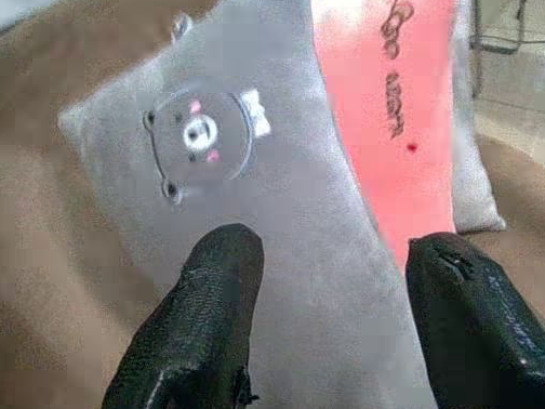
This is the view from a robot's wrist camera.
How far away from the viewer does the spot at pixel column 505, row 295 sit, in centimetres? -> 6.9 centimetres
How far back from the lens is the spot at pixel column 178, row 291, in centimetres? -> 7.2 centimetres
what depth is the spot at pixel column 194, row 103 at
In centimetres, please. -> 31.5 centimetres
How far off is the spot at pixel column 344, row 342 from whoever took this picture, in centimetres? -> 35.7 centimetres
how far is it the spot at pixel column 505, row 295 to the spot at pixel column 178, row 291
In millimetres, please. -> 52 millimetres
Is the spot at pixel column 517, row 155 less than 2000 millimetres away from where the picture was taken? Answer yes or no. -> yes
